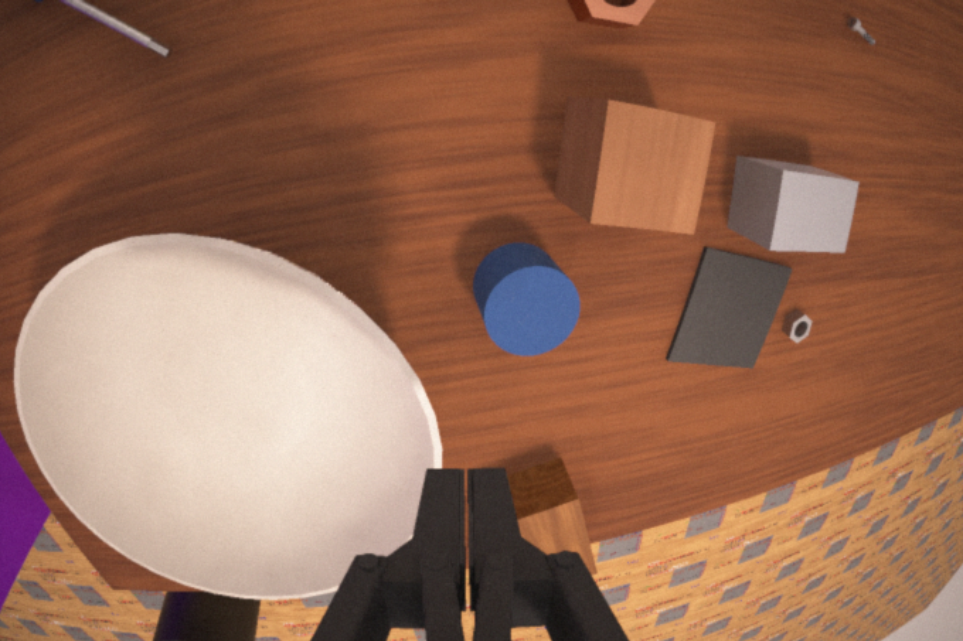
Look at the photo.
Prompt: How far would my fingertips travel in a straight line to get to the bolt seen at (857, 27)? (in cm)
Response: 28.6cm

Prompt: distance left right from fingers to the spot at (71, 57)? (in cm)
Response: Left: 16.4cm

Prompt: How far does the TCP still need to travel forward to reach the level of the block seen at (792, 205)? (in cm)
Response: 7.8cm

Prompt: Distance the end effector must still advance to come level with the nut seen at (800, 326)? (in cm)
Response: 12.2cm

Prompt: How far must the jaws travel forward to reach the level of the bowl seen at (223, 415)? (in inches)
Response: 3.3in

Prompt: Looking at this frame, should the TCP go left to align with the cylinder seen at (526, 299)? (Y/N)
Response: N

